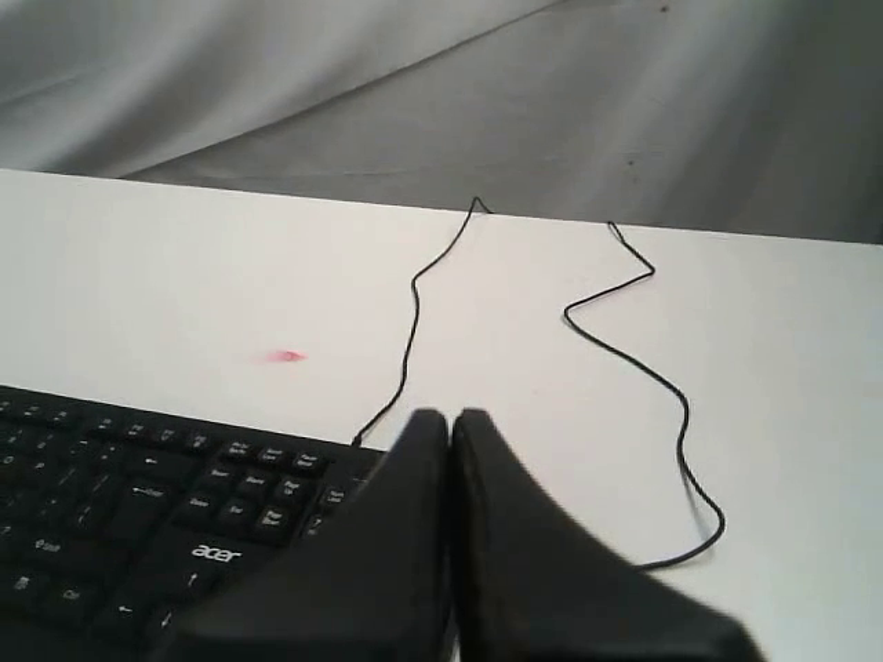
| fingertip plane to the keyboard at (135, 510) | 6.5 in. |
| shift to point the fingers at the keyboard | 5.5 in to the left; 5.0 in down. |
